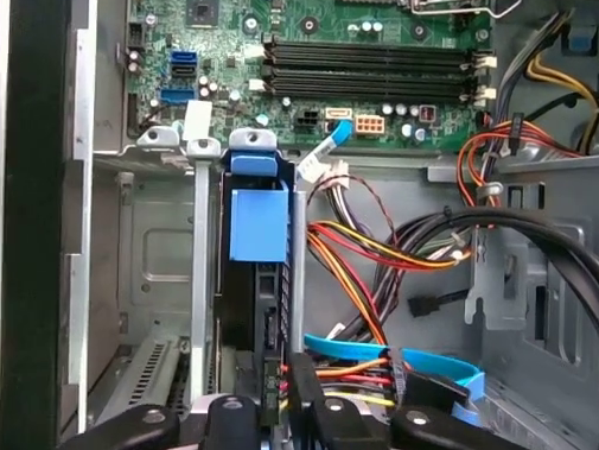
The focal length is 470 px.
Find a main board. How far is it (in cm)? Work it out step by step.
Position in the image: (267, 14)
Opposite edges: (131, 20), (489, 27)
Size in pixels = sqrt((489 - 131)**2 + (27 - 20)**2) = 358 px
Real size ~ 24.5 cm
Distance = focal length * real size / size in pixels = 470 * 24.5 / 358 = 32.2 cm
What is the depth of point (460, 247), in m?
0.284
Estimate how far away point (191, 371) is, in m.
0.175
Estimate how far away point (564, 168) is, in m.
0.240
